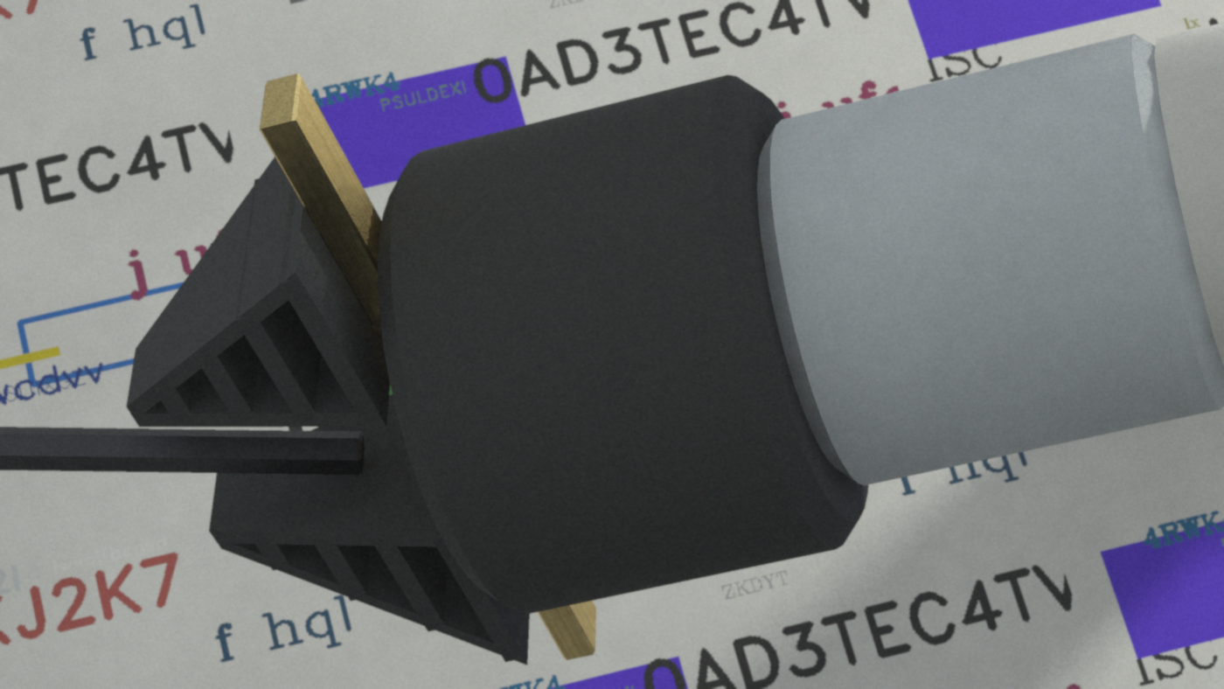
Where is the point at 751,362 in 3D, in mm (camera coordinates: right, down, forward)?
(21, 3, 491)

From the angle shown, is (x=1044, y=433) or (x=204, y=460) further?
(x=204, y=460)

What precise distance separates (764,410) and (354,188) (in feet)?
0.24

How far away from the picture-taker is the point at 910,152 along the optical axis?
498mm

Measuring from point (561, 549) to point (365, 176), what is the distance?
0.50 meters

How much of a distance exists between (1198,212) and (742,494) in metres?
0.08

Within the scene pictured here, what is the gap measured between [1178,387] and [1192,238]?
2.5 cm

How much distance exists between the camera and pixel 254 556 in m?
0.56

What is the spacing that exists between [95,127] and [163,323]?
0.48 m

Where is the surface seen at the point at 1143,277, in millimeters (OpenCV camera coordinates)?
(78, -10, 484)

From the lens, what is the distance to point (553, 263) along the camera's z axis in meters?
0.50

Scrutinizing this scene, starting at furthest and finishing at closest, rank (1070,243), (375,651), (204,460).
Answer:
1. (375,651)
2. (204,460)
3. (1070,243)

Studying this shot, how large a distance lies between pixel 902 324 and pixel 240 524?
128 mm

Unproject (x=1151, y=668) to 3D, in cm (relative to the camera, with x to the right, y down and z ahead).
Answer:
(15.3, 9.2, 93.9)

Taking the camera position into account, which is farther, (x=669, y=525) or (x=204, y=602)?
(x=204, y=602)

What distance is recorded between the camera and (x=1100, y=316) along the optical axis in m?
0.49

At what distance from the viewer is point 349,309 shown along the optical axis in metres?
0.52

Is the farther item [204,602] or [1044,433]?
[204,602]

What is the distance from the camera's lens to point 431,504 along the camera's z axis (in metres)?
0.51

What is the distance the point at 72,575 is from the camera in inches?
37.34

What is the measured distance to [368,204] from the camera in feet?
1.69

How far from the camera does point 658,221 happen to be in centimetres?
49.6

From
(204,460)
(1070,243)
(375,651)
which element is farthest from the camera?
(375,651)
